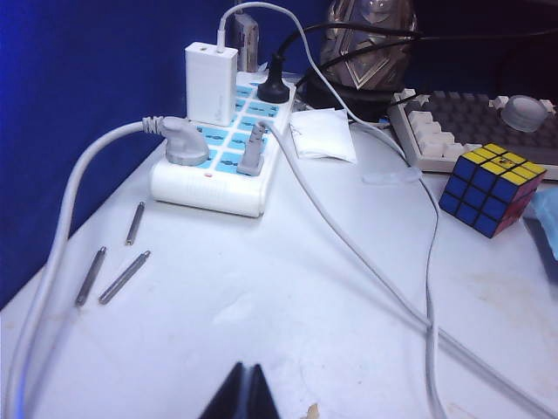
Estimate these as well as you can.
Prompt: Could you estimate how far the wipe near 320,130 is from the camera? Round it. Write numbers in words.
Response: forty-seven centimetres

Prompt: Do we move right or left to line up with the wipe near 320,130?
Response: right

